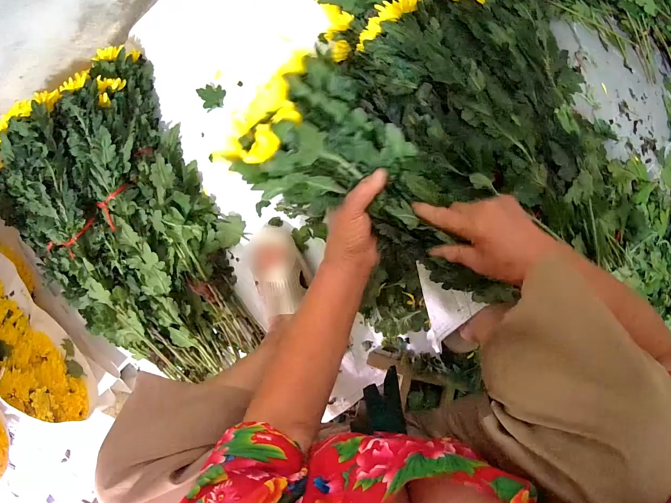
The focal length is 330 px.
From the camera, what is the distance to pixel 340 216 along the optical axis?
0.372 meters

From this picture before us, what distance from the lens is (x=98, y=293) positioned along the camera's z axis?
533 millimetres

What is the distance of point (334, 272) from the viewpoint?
0.371 m

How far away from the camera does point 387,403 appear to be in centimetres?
63.7

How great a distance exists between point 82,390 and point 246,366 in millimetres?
489

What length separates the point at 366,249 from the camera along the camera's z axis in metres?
0.375

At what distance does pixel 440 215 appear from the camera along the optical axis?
355mm

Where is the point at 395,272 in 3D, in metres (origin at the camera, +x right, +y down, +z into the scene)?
(0.107, 0.037, 0.592)

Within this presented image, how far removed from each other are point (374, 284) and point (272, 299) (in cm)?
18.6

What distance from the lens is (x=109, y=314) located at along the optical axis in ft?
1.908

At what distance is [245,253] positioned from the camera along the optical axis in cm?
62.7

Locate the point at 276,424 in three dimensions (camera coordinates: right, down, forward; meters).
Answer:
(-0.068, 0.195, 0.337)

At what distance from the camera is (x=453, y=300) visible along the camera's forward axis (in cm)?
49.0

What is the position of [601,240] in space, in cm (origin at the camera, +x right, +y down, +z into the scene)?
(49.5, -3.6, 47.6)

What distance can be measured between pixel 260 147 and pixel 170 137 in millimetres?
395

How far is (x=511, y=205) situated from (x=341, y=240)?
0.196m
